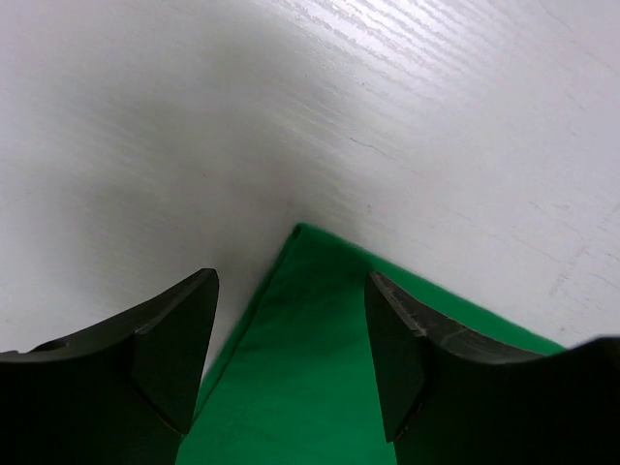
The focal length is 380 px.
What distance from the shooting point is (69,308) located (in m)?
0.153

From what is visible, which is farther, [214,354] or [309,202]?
[214,354]

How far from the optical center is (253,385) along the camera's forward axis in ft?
0.606

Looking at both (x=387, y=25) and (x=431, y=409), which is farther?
(x=387, y=25)

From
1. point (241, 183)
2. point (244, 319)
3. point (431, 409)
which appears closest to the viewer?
point (431, 409)

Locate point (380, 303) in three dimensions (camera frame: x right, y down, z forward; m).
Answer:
(0.024, 0.021, 0.119)

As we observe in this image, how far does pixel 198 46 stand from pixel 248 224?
61 mm

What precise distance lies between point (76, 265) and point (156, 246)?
0.106 feet

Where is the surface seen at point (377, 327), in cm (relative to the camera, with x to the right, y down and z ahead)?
(2.4, 3.0, 12.4)

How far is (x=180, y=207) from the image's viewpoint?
13.7 centimetres

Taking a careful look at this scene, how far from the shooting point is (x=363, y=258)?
0.155 metres

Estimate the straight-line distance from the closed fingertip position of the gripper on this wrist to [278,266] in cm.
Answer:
0.7

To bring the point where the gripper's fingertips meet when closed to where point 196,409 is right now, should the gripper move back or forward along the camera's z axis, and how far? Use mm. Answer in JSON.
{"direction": "forward", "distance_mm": 41}

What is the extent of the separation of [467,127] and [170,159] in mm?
103

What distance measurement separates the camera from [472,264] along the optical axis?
6.40 inches

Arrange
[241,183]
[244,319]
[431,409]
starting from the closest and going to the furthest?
[431,409] → [241,183] → [244,319]

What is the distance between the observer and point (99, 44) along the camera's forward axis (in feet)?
0.359

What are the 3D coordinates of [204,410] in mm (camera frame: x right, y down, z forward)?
(-50, 88, 192)

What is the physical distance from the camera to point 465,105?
12.9 cm

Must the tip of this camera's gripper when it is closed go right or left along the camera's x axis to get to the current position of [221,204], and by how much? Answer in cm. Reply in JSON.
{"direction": "left", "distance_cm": 2.4}

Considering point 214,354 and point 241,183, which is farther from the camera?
point 214,354

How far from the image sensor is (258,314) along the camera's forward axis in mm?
164

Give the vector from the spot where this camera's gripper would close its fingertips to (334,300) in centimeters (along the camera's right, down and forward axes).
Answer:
(1.9, 1.1, 1.5)

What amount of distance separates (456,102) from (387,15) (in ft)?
0.121

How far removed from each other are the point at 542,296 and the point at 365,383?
9.3 centimetres

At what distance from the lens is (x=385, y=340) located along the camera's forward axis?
111 millimetres

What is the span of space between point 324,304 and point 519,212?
0.290ft
